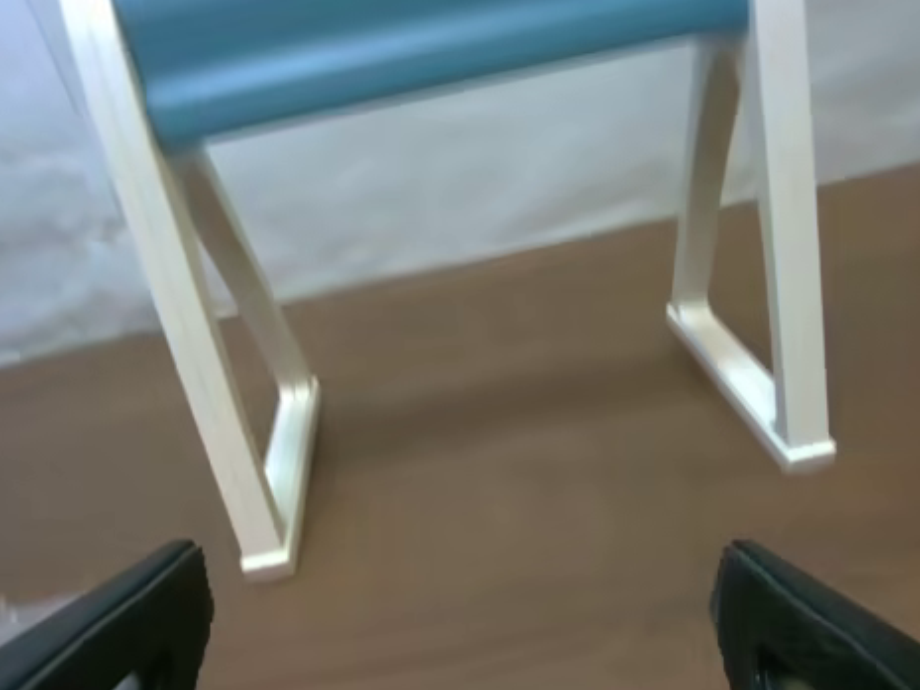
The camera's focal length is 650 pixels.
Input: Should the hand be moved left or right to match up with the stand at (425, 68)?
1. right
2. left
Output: 2
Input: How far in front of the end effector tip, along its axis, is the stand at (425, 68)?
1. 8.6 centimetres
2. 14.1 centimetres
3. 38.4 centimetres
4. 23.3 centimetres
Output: 4
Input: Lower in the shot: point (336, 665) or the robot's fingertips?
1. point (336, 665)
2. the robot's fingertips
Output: 1
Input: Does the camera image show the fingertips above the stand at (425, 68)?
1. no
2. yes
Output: 1
